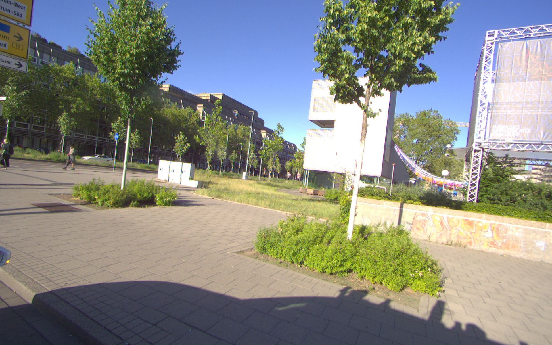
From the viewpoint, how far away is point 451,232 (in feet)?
25.2

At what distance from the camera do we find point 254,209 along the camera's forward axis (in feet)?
33.6

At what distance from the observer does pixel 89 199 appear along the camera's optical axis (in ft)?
25.7

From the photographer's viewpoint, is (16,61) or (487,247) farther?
(16,61)

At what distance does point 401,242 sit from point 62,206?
25.7ft

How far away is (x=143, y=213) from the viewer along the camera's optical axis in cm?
720

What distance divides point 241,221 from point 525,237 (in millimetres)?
7043

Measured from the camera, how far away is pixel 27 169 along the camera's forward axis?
57.2ft

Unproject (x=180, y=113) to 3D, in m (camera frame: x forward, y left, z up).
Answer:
(78.63, 26.77, 17.71)

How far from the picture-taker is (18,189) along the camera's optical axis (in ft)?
29.3

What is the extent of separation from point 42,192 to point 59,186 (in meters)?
2.23

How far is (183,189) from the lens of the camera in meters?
15.8

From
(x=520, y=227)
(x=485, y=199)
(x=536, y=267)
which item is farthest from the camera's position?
(x=485, y=199)

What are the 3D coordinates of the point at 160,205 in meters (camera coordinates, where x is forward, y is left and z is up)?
(8.33, 3.43, -0.73)

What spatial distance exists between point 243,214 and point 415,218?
507 cm

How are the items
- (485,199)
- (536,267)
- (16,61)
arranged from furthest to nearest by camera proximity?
(485,199) → (16,61) → (536,267)

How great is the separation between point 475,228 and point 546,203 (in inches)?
293

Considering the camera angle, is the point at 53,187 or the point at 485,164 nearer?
the point at 53,187

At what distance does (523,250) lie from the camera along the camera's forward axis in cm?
694

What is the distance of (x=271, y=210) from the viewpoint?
34.4ft

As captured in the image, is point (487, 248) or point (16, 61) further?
point (16, 61)

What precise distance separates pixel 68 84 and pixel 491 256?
75480 mm

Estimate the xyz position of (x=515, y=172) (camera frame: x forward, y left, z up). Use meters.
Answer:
(13.56, -11.39, 0.35)
